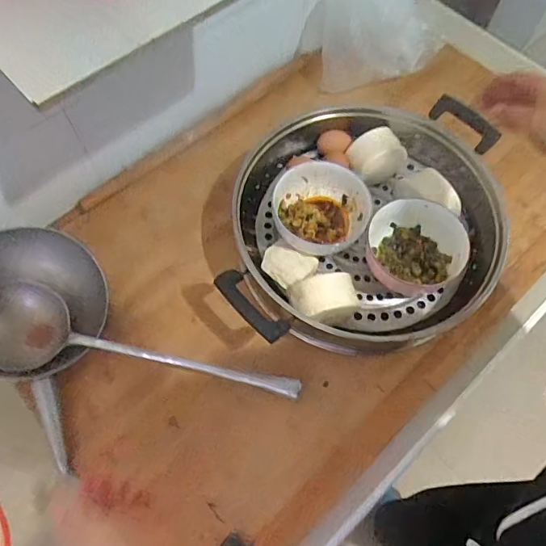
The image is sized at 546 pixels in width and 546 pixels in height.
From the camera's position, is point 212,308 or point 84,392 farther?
point 212,308

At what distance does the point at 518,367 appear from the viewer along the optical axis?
0.704 metres

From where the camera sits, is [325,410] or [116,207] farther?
[116,207]

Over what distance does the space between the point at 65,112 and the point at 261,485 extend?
543mm

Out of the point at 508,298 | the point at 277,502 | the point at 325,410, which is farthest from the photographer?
the point at 508,298

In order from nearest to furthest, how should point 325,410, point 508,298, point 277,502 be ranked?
point 277,502 < point 325,410 < point 508,298

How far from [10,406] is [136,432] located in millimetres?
166

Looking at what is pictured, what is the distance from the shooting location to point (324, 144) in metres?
0.716

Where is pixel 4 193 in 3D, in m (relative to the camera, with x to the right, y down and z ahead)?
(-0.365, -0.108, 0.619)

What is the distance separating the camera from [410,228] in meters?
0.675

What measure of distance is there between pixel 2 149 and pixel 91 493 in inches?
17.39

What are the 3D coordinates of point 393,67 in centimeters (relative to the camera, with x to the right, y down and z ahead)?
(24.4, -41.5, 91.9)

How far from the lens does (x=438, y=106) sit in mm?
690

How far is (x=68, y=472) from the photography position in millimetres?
557

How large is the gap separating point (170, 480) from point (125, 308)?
23.8cm

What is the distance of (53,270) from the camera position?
61.0cm

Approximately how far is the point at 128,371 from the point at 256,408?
6.99 inches

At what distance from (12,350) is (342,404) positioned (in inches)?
17.19

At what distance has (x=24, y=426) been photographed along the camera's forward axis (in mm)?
576

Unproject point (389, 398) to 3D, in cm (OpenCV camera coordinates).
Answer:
(15.7, 16.9, 61.5)

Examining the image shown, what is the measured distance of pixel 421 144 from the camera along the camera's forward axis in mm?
741

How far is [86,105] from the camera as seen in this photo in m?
0.613
